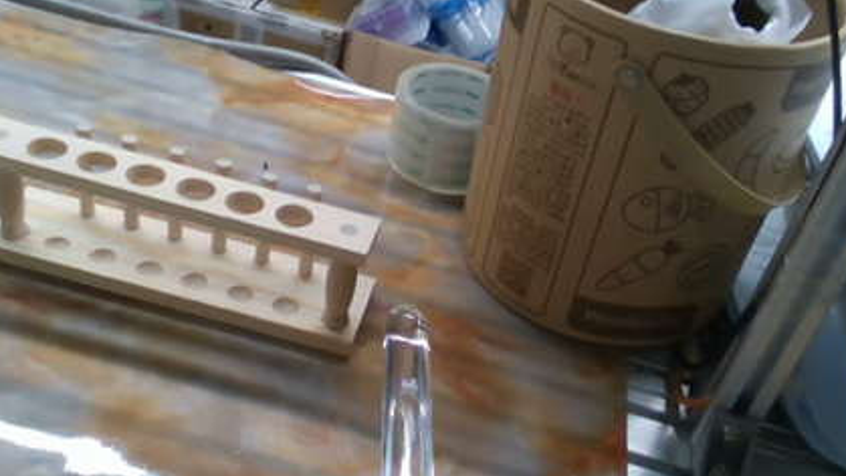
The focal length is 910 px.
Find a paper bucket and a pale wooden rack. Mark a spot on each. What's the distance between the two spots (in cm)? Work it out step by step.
Paper bucket: at (641, 162), depth ~ 50.9 cm
Pale wooden rack: at (213, 273), depth ~ 57.3 cm
Gap in the image plane ~ 26.1 cm
Depth gap = 57.3 - 50.9 = 6.4 cm
Distance = sqrt(gap in the image plane**2 + depth gap**2) = sqrt(26.1**2 + 6.4**2) = 26.9 cm
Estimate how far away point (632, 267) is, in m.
0.556
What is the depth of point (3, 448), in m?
0.464
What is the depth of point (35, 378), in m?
0.501
